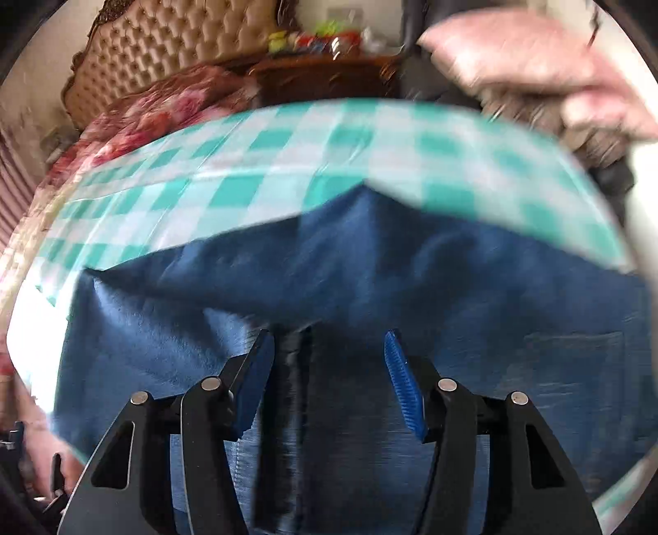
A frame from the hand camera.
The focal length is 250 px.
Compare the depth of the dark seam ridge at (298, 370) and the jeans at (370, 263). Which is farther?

the jeans

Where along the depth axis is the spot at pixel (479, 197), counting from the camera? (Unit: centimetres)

23.3 centimetres

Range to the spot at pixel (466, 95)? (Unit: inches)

17.7 inches

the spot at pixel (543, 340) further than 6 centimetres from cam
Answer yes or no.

yes

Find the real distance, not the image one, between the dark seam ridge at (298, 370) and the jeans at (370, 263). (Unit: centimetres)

8.6 centimetres

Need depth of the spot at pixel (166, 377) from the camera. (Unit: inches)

6.3 inches

